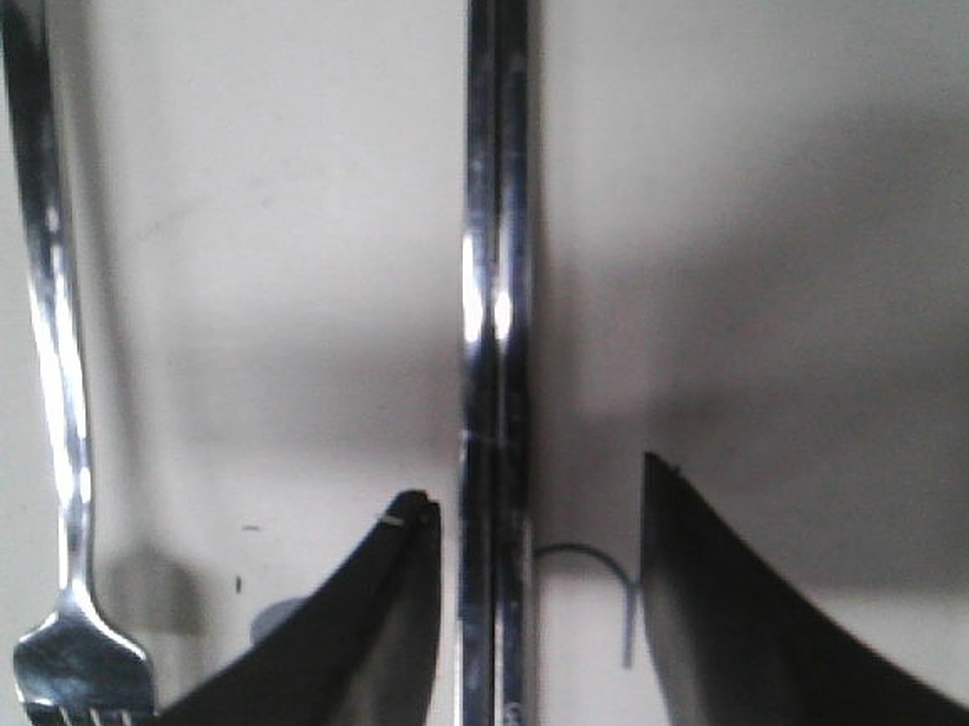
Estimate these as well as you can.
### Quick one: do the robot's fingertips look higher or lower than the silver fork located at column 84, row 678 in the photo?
higher

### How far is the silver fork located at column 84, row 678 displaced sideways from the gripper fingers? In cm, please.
7.4 centimeters left

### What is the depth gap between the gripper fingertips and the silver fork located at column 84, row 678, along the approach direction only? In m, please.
0.005 meters

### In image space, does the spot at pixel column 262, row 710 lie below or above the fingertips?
below

